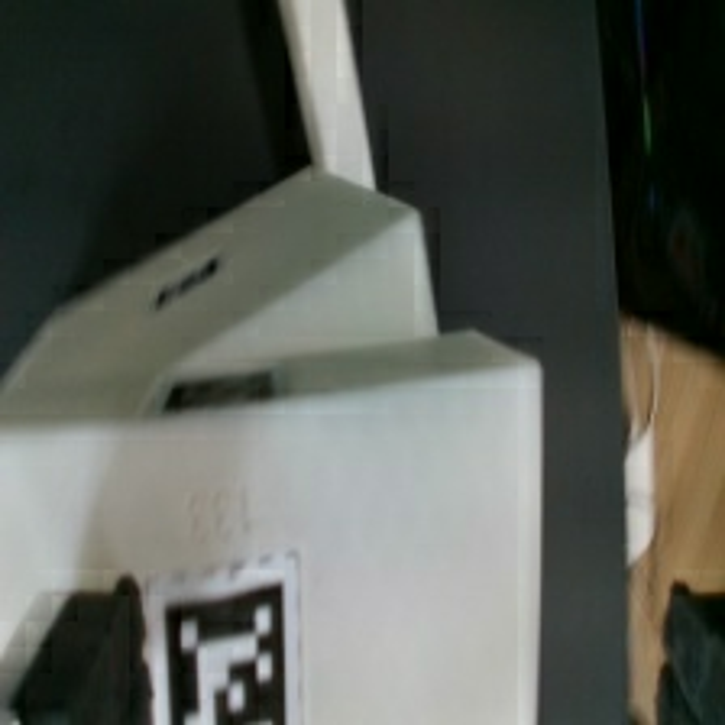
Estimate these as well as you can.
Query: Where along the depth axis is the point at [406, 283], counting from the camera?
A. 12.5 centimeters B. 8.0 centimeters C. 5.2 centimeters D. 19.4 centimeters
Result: A.
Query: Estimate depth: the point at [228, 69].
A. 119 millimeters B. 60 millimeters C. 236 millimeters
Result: C.
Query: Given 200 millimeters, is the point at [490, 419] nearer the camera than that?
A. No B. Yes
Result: B.
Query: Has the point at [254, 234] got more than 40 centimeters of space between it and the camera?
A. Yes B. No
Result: B.
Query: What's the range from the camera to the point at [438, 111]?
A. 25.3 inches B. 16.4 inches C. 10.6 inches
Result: C.
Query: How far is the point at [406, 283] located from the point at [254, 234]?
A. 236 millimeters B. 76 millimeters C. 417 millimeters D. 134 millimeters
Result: B.
